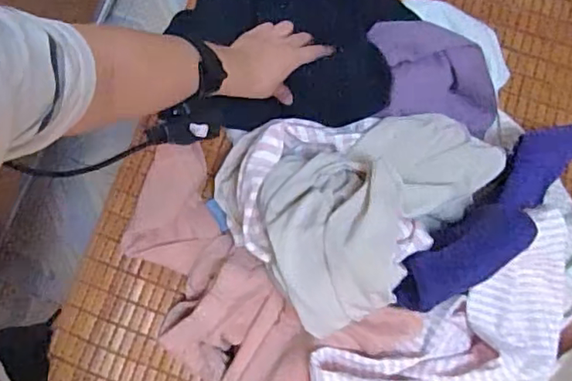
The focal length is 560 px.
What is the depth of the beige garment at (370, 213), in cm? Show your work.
Endpoints: (462, 125), (300, 320)
Physical size ≈ 24.9 cm
Size in pixels = √((462 - 300)² + (320 - 125)²) = 254 px
Depth = focal length × physical size / size in pixels = 560 × 24.9 / 254 = 54.9 cm
